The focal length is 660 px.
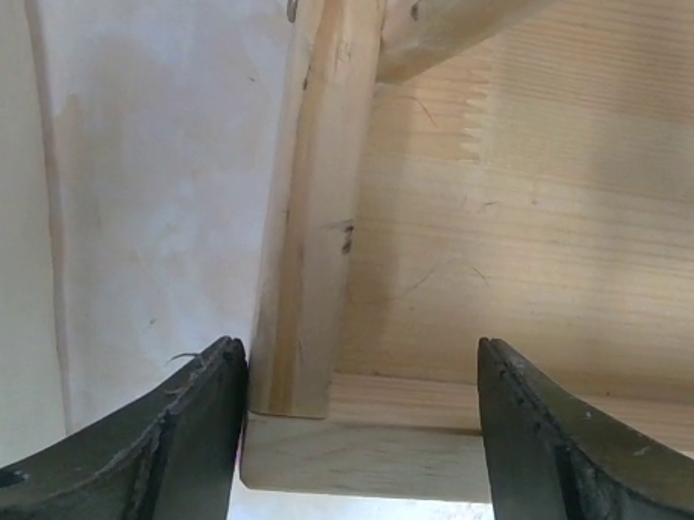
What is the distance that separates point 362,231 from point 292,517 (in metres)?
0.085

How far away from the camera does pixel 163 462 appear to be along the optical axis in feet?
0.286

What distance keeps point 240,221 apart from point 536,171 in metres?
0.085

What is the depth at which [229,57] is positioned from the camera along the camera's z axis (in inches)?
6.98

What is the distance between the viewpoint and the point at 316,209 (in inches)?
5.24

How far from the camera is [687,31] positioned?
0.634 feet

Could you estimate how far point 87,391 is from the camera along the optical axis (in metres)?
0.177

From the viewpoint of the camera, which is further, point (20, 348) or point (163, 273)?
point (163, 273)

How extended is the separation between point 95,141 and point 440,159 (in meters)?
0.093

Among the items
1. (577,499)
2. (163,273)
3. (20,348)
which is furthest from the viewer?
(163,273)

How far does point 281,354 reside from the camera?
134mm

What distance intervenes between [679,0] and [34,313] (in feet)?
0.650

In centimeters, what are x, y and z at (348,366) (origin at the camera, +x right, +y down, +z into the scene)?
(0.0, 3.0, 18.4)

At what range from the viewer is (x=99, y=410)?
0.178 meters

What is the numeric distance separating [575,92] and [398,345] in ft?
0.293

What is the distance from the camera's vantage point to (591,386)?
0.196m

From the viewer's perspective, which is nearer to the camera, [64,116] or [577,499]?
[577,499]

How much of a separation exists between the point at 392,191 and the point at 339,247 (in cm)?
5.4

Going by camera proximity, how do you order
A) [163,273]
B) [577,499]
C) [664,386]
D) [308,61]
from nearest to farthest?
[577,499], [308,61], [163,273], [664,386]

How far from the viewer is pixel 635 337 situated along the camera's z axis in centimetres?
19.7

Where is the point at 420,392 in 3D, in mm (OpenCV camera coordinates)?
(19, 35, 172)

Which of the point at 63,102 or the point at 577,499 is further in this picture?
the point at 63,102

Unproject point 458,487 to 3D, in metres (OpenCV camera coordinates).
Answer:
(0.025, 0.050, 0.144)
